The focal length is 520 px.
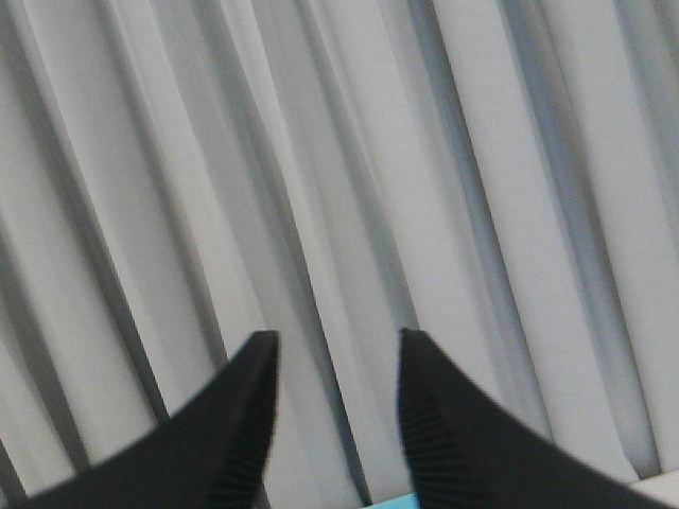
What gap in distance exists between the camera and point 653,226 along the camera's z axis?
0.603m

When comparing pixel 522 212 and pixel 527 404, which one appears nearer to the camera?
pixel 522 212

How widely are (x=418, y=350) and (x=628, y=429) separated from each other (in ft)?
2.302

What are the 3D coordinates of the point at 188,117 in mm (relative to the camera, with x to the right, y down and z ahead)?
(-167, -142, 595)

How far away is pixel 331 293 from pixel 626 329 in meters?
0.366

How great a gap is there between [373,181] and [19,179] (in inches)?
16.27

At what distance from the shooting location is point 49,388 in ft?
2.221

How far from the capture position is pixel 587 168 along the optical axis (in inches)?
24.47

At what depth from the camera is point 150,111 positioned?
24.42 inches

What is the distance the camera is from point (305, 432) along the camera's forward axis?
2.142 feet

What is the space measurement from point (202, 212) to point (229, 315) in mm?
129

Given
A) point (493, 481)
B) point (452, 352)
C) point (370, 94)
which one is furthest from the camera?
point (452, 352)

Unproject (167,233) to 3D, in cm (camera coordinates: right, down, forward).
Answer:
(-21.1, -1.0, 65.5)

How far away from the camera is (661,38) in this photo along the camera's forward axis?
0.585 meters

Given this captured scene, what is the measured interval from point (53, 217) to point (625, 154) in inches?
26.13

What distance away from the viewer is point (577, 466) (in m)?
0.067

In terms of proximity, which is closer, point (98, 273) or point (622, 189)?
point (622, 189)

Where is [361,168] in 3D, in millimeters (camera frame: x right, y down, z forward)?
(30, -88, 621)

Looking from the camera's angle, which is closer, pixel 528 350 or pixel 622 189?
pixel 622 189

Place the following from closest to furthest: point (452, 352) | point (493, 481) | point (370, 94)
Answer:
1. point (493, 481)
2. point (370, 94)
3. point (452, 352)

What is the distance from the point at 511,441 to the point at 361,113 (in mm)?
561

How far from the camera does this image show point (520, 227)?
61.3cm

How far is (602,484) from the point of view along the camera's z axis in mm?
63
